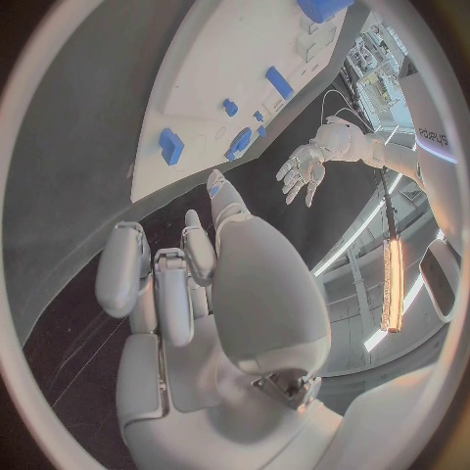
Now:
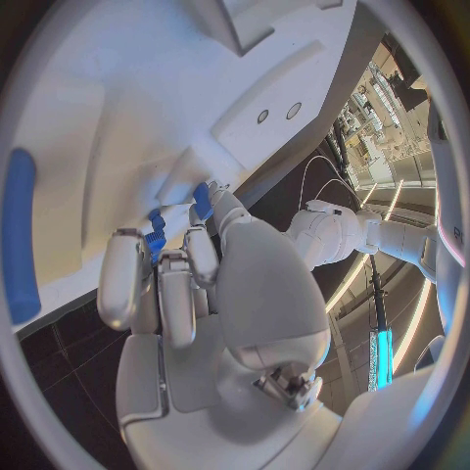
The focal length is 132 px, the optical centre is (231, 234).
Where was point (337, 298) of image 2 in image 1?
[356, 235]
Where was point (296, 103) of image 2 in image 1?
[315, 65]
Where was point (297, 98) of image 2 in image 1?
[315, 63]
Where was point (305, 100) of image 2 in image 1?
[319, 62]
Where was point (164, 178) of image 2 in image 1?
[268, 94]
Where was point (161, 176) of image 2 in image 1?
[268, 93]
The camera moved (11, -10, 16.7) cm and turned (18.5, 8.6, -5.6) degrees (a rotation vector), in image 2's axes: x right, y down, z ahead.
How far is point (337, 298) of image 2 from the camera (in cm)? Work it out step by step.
Same point in image 1: (356, 235)
Lens distortion: too large to triangulate
Depth ≈ 186.0 cm
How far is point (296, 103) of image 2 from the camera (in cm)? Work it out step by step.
Same point in image 1: (315, 65)
Lens distortion: too large to triangulate
Depth ≈ 10.3 cm
